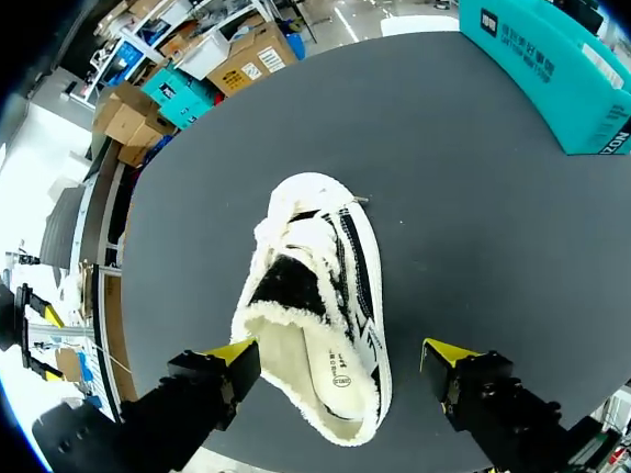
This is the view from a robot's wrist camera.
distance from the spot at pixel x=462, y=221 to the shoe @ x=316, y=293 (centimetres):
17
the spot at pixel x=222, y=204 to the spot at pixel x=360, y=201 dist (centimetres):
21
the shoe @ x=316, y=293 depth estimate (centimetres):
13
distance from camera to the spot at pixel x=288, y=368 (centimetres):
16
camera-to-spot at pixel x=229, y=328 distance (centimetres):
27
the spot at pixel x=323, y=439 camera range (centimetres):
19
